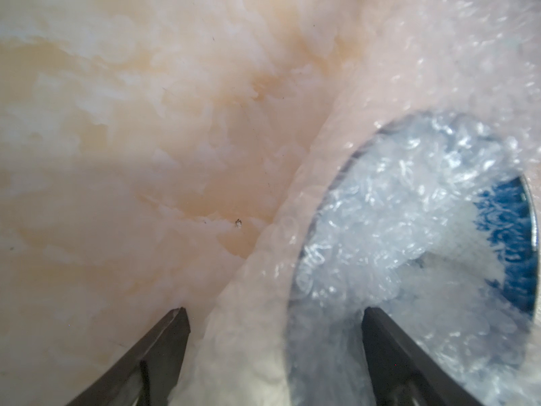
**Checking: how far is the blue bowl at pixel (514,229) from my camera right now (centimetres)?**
~9.3 centimeters

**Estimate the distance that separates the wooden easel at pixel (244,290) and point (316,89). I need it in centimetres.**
not in view

